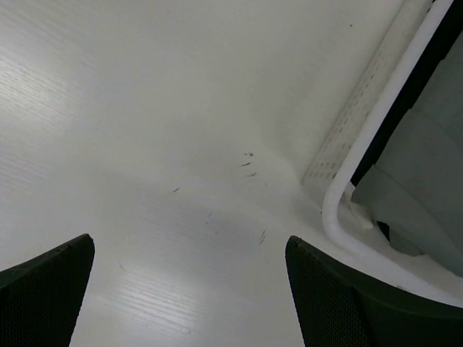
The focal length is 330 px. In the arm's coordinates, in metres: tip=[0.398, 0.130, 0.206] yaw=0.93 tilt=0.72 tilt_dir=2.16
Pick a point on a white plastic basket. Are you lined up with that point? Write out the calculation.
White plastic basket: at (415, 24)
Where the gripper would land, going straight down: (143, 180)
Gap right in the image ~ 0.243 m
Gap up in the image ~ 0.145 m
Image right, in the arm's axes = (cos(yaw), sin(yaw)) = (cos(0.93), sin(0.93)) = (0.598, 0.802)
Image up, in the arm's axes = (-sin(yaw), cos(yaw)) = (-0.802, 0.598)
Move = gap right * image right + gap up * image up = 0.243 * (0.598, 0.802) + 0.145 * (-0.802, 0.598) = (0.029, 0.282) m
Goal = tip + move = (0.398, 0.130) + (0.029, 0.282) = (0.427, 0.412) m
Distance to move = sqrt(0.029**2 + 0.282**2) = 0.283 m
Lined up (within 0.02 m)? 0.283 >= 0.02, so no
